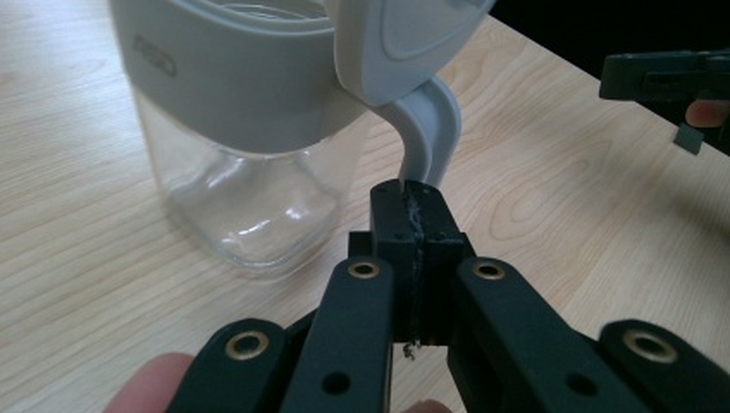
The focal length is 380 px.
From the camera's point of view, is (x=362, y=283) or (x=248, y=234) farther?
(x=248, y=234)

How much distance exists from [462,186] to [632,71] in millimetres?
112

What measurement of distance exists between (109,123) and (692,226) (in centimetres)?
37.4

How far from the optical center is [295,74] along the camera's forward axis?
0.098 m

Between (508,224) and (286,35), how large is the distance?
0.571 ft

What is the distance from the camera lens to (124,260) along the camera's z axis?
0.478 feet

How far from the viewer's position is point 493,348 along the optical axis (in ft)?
0.197

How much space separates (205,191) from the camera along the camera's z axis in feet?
0.575

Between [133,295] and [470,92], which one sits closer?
[133,295]

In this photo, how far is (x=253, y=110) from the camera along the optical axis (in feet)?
0.360

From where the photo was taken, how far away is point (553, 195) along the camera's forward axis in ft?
0.799

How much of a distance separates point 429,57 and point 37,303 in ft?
0.499

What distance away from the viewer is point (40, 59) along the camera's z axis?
20.4 cm

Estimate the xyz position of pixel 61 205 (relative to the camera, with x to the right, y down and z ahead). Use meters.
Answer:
(-0.126, -0.001, 0.154)

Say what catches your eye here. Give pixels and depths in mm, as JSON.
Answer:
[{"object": "light wooden table", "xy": [78, 258], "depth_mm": 142}, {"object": "grey plastic collar", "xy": [233, 110], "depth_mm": 110}, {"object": "pale grey plastic loop handle", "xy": [427, 129], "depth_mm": 98}]

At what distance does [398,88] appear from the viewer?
8.8 cm

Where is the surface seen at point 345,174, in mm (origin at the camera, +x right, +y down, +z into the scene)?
(-11, -18, 206)

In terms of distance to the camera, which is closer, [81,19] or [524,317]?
[524,317]
